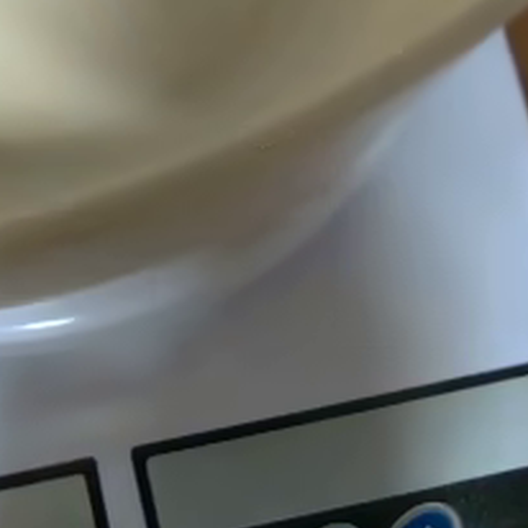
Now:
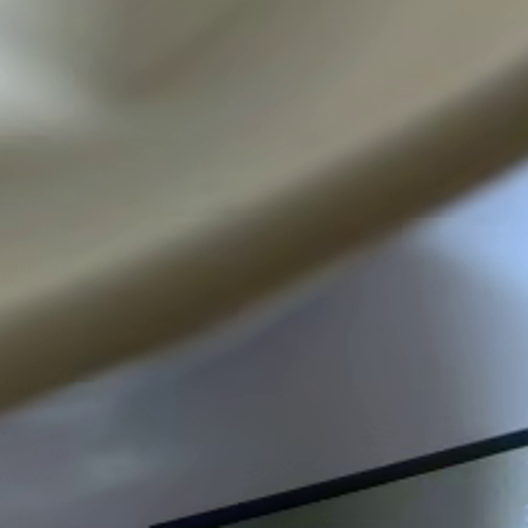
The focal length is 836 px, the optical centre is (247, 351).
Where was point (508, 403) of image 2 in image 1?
[419, 364]
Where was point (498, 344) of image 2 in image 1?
[413, 318]
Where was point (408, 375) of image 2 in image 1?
[342, 339]
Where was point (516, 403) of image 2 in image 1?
[424, 364]
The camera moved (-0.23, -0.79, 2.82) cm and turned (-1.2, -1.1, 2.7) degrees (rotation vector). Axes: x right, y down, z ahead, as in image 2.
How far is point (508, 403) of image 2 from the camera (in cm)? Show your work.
Same point in image 1: (419, 364)
Lens distortion: small
Corrected for the turn = (419, 364) rotated by (1.2, 1.1, -2.7) degrees = (436, 338)
Shift in x = 436 - 508 = -72 px
Pixels from centre = 436 - 247 = 189 px
Depth = (focal length * move right - pixels from centre * move ahead) / shift = (836 * (-0.23) - 189 * 2.82) / (-72) = (-192.28 - 532.98) / (-72) = -725.26 / (-72) = 10.1 cm
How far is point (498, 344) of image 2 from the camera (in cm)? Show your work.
Same point in image 1: (413, 318)
Lens distortion: small
Corrected for the turn = (413, 318) rotated by (1.2, 1.1, -2.7) degrees = (428, 292)
Shift in x = 428 - 498 = -70 px
Pixels from centre = 428 - 247 = 181 px
Depth = (focal length * move right - pixels from centre * move ahead) / shift = (836 * (-0.23) - 181 * 2.82) / (-70) = (-192.28 - 510.42) / (-70) = -702.7 / (-70) = 10.0 cm
